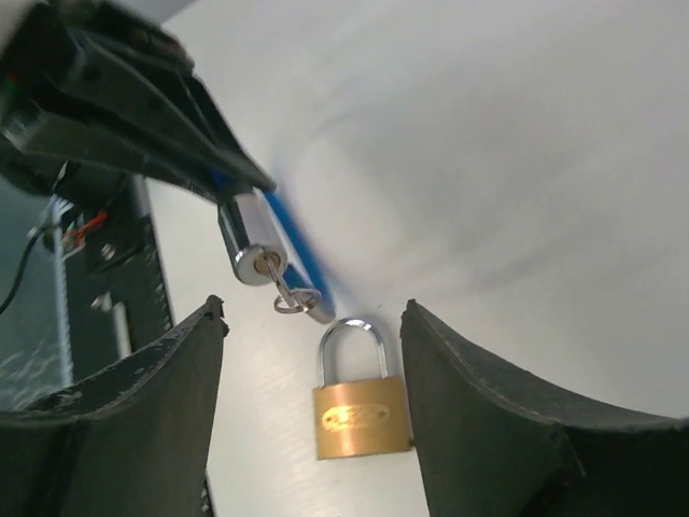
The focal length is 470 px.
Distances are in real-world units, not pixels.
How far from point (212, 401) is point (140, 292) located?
1.210 ft

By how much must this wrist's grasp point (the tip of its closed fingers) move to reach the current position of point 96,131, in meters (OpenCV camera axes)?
(-0.097, -0.071, 0.044)

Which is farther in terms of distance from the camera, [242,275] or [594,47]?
[594,47]

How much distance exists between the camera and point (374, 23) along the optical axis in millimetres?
487

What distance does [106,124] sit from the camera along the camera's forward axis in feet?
0.646

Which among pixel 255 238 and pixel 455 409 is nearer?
pixel 455 409

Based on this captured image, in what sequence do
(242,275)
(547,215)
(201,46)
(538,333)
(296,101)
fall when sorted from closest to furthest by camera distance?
1. (242,275)
2. (538,333)
3. (547,215)
4. (296,101)
5. (201,46)

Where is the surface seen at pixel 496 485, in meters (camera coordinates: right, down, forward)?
(0.023, 0.034, 0.070)

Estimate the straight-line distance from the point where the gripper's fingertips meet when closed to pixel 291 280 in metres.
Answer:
0.058

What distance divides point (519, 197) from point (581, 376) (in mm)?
137

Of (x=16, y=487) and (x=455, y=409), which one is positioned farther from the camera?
(x=455, y=409)

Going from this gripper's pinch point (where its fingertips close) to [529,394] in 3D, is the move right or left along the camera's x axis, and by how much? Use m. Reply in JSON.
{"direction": "right", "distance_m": 0.041}

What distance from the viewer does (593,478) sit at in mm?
52

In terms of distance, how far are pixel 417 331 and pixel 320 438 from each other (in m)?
0.236

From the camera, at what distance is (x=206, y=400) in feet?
0.377

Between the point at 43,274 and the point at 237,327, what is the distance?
27.5cm

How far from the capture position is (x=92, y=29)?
0.184 metres

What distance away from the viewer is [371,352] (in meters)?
0.355

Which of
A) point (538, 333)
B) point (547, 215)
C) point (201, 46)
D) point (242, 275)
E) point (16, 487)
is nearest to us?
point (16, 487)

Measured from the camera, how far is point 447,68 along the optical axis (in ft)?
1.422

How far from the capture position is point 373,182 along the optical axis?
1.354 feet

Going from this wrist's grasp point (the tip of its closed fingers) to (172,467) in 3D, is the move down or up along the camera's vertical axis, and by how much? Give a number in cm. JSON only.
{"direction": "down", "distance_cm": 2.4}

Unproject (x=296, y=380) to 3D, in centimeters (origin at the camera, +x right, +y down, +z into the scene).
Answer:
(-3.8, 9.7, 36.6)

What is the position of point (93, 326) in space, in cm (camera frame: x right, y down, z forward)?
(-25.4, 6.9, 45.3)

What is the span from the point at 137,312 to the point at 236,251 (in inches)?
11.92

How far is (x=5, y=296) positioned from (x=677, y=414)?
63.8cm

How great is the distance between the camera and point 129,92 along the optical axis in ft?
0.623
